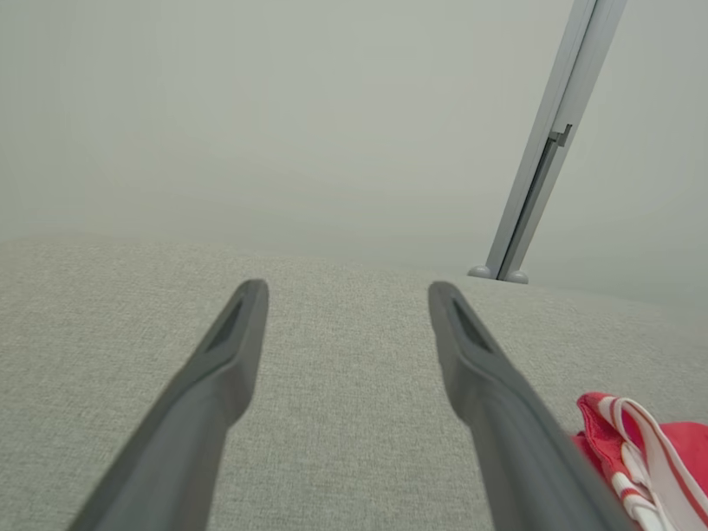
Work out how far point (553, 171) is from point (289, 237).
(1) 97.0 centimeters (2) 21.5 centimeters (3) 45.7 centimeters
(3) 45.7 centimeters

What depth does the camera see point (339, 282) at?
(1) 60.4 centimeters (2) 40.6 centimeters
(2) 40.6 centimeters

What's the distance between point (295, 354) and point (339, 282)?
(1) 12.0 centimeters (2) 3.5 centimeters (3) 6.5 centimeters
(1) 12.0 centimeters

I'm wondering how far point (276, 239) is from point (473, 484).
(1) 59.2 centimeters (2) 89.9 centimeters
(1) 59.2 centimeters

